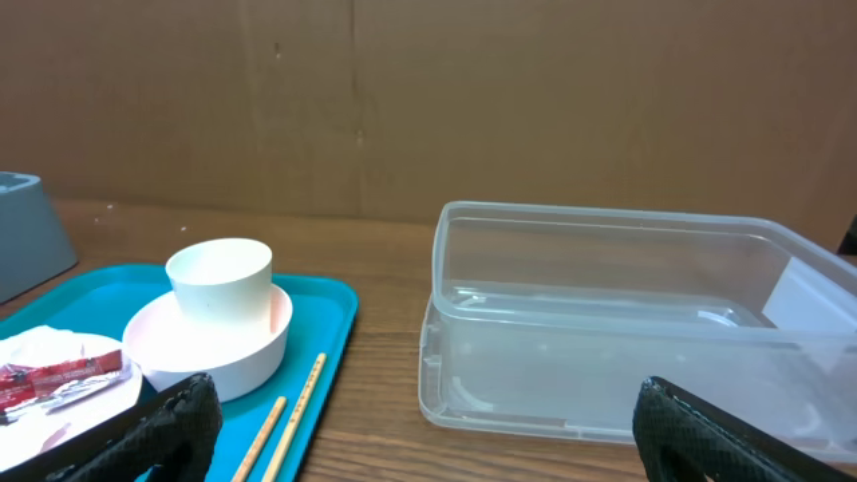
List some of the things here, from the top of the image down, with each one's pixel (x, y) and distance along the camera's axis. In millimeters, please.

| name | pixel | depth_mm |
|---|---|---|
| gray plastic container | [35, 248] | 458 |
| white cup | [222, 287] | 306 |
| blue tray | [103, 300] | 437 |
| clear plastic bin | [540, 320] | 262 |
| white bowl | [168, 350] | 320 |
| red snack wrapper | [22, 391] | 289 |
| wooden chopstick | [279, 406] | 316 |
| white plate | [31, 435] | 281 |
| crumpled white napkin | [20, 441] | 278 |
| wooden chopstick | [280, 453] | 281 |

